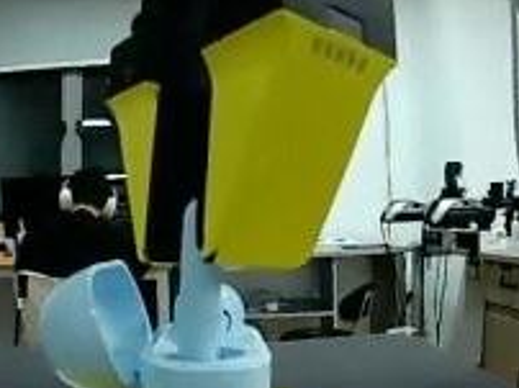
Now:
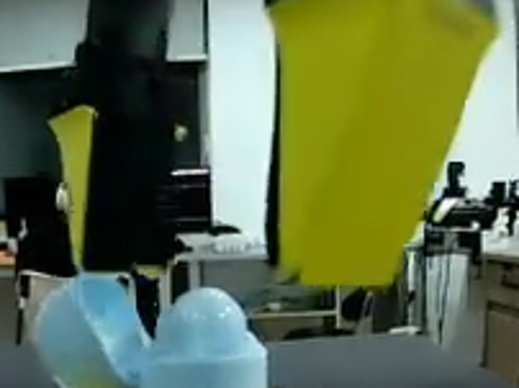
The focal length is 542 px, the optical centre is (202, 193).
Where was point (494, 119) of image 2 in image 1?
[490, 119]
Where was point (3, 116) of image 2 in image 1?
[1, 117]
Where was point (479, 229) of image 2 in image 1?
[477, 230]
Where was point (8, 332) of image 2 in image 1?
[6, 333]
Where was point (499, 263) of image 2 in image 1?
[498, 263]
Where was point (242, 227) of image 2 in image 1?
hidden
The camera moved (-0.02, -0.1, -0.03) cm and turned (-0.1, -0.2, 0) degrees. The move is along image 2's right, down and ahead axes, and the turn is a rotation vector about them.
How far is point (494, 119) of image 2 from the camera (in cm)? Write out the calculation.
In image 1: (490, 119)
Lens distortion: too large to triangulate
Depth ≈ 275.3 cm
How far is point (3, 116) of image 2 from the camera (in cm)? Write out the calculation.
In image 1: (1, 117)
Lens distortion: too large to triangulate
Depth ≈ 317.6 cm
